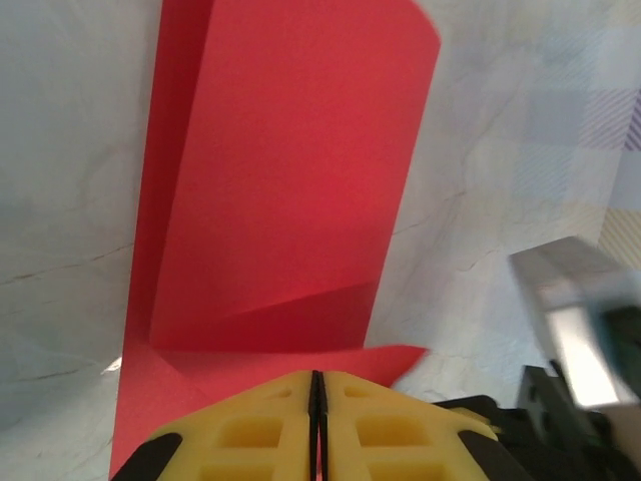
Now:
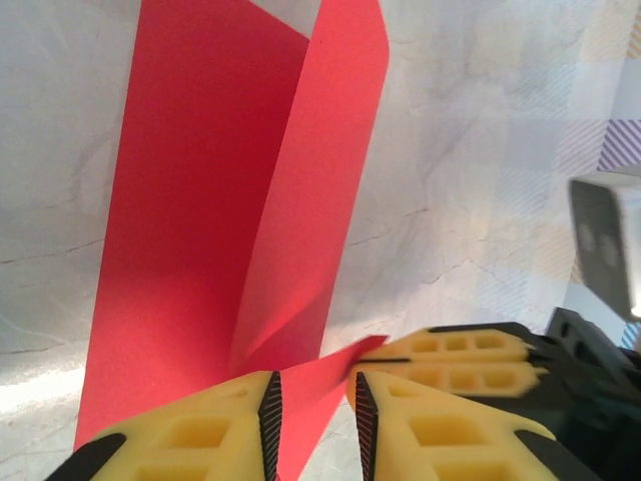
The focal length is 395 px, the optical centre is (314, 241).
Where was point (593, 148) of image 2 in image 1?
[622, 119]
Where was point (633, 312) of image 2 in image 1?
moved
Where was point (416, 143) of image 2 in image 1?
[456, 120]
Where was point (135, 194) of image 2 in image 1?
[166, 191]
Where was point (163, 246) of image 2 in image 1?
[199, 248]
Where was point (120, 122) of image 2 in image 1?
[147, 106]
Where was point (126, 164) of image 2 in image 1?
[155, 156]
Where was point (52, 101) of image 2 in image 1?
[67, 83]
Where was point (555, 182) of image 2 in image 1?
[585, 158]
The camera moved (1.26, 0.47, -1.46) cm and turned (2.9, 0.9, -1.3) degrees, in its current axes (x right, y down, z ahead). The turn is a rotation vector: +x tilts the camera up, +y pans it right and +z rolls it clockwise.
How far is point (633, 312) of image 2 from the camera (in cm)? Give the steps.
Match in image 1: it moved, so can't triangulate
Depth: about 11.0 cm
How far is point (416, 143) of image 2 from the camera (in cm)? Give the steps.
Match in image 1: (456, 120)
Lens distortion: small
Without the rotation = (456, 120) rotated by (-2.9, -0.9, 1.3) degrees = (450, 145)
Shift in x = 450 - 416 = 34 px
Pixels from centre = 450 - 314 = 136 px
Depth = (focal length * move right - pixels from centre * move ahead) / shift = (395 * 1.26 - 136 * (-1.46)) / 34 = (497.7 - (-198.56)) / 34 = 696.26 / 34 = 20.5 cm
